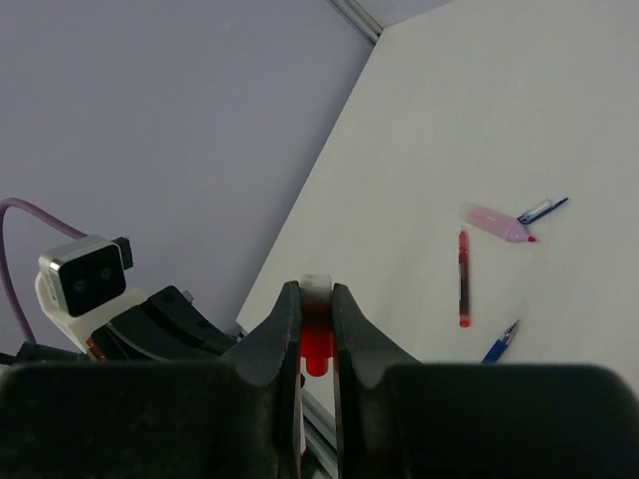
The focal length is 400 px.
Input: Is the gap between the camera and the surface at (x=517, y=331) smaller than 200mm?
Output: nope
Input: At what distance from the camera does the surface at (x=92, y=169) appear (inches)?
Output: About 26.3in from the camera.
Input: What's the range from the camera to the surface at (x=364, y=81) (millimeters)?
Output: The depth is 833mm.
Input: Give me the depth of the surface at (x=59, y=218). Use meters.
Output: The depth is 0.658m.
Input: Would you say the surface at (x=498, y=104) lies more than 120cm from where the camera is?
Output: nope
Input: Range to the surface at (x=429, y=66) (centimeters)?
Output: Approximately 67.5cm.
